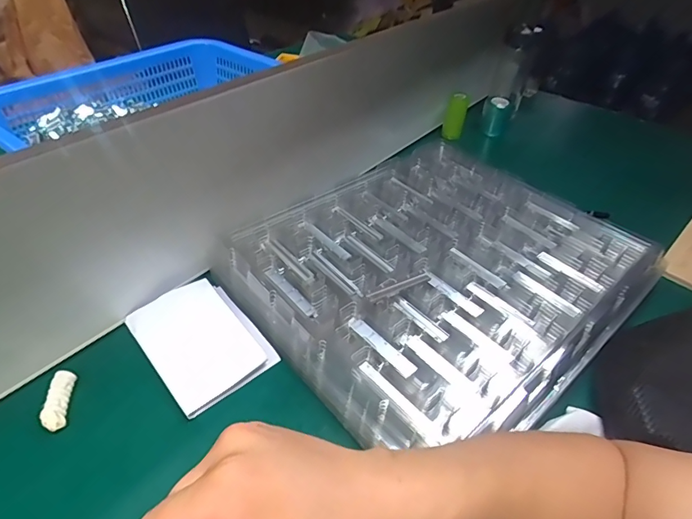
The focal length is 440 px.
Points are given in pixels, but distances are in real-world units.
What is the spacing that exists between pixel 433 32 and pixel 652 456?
96.1cm

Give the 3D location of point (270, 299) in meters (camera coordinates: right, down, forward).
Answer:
(-0.082, 0.043, 0.483)

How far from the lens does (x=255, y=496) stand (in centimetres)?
18.1

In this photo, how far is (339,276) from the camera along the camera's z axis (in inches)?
20.39

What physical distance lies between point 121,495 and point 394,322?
29.1cm

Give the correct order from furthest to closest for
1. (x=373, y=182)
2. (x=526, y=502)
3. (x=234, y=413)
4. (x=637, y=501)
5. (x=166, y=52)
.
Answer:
(x=166, y=52)
(x=373, y=182)
(x=234, y=413)
(x=637, y=501)
(x=526, y=502)

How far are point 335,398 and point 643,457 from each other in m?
0.248

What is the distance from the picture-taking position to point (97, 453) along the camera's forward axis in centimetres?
40.0

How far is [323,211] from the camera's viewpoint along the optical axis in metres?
0.614

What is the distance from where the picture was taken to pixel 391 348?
44.6 cm

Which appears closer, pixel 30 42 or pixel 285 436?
pixel 285 436

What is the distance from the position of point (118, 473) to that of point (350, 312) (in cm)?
25.9

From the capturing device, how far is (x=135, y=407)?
1.425ft

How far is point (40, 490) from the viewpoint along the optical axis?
376 mm

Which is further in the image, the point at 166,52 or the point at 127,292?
the point at 166,52

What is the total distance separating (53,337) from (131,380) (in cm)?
10.5

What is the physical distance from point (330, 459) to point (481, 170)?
0.595 metres

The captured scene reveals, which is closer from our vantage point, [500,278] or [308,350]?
[308,350]

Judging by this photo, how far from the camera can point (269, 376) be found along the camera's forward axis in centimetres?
47.0

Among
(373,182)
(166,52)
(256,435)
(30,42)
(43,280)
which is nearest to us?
(256,435)

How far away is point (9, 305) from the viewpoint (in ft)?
1.514

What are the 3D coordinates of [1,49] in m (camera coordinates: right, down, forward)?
(-1.376, -0.837, 1.770)

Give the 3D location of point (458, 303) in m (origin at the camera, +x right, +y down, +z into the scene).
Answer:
(0.127, 0.049, 0.501)
